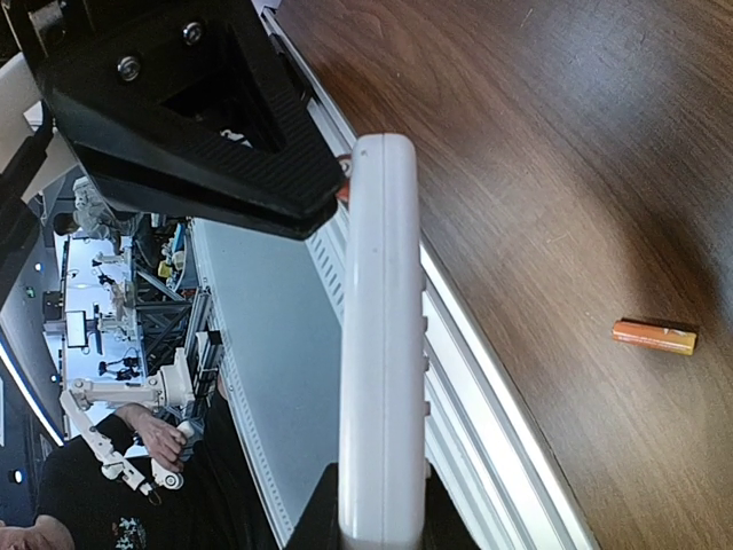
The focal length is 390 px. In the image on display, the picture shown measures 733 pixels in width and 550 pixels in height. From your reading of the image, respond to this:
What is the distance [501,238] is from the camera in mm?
229

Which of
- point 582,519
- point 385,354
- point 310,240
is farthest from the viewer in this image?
point 310,240

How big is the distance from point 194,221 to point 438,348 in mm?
805

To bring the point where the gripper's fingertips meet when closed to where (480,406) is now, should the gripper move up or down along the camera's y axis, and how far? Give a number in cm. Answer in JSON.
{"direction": "down", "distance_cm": 3.4}

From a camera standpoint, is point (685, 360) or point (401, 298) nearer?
point (401, 298)

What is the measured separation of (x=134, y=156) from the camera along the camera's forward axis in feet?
0.262

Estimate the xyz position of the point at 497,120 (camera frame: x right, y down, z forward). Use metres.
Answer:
(0.080, -0.096, 0.225)

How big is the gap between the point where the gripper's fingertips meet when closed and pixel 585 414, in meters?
0.149

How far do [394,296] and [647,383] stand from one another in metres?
0.164

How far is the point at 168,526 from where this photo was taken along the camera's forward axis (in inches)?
26.87

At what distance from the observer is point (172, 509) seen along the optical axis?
28.12 inches

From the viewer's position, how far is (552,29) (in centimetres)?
18.6

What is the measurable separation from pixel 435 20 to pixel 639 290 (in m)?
0.243

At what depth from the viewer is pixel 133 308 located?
2848mm

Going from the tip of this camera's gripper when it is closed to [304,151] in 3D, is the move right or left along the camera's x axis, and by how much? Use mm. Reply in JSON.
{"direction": "left", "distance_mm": 17}

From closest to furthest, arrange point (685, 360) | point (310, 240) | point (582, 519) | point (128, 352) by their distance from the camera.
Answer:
1. point (685, 360)
2. point (582, 519)
3. point (310, 240)
4. point (128, 352)

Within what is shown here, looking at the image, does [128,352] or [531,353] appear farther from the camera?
[128,352]

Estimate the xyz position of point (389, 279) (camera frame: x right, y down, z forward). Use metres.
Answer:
(0.004, 0.001, 0.076)

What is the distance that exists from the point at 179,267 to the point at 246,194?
1.867m

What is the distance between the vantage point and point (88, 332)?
2689mm

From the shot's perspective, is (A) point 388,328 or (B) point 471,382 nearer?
(A) point 388,328

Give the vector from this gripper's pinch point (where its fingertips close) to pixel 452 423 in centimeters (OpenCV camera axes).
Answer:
(5.6, 5.3, 16.7)

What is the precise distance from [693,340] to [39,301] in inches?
188.72

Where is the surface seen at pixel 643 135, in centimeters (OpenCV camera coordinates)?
(13.6, -6.8, 15.4)

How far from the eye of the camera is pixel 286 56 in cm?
44.7

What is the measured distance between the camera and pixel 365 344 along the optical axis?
7.2 centimetres

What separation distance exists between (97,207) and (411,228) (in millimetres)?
3379
